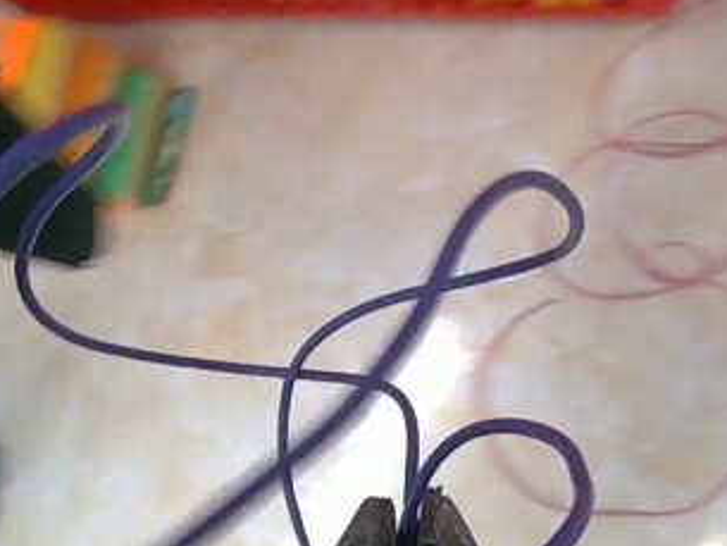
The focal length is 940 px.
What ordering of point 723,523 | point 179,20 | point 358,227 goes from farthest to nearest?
point 179,20 → point 358,227 → point 723,523

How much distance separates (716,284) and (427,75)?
6.66 inches

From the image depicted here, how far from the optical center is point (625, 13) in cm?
38.8

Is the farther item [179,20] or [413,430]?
[179,20]

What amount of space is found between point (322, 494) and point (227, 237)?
0.141 metres

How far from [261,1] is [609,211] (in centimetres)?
20.2

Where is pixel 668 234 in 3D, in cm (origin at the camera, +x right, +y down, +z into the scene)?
(12.2, -1.5, 36.9)

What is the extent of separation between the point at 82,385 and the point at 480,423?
8.73 inches

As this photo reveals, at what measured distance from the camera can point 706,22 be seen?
38.9 centimetres

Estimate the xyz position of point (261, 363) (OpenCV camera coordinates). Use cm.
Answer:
(-4.7, 4.3, 44.1)

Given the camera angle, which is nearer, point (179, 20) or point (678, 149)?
point (678, 149)

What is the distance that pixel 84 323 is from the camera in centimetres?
49.9

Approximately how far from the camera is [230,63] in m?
0.505

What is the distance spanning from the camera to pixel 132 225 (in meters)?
0.504

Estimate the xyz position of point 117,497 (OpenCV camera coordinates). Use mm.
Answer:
(-120, 110, 457)

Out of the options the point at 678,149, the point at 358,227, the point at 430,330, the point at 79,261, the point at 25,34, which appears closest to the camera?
the point at 79,261

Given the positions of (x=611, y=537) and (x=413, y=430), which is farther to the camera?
(x=413, y=430)

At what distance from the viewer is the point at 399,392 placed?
1.298 feet

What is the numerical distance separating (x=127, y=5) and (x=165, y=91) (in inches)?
1.95

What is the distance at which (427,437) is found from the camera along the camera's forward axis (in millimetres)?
390

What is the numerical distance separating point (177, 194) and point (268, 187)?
55 millimetres

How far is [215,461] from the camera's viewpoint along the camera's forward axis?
436mm

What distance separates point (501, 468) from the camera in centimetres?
37.2
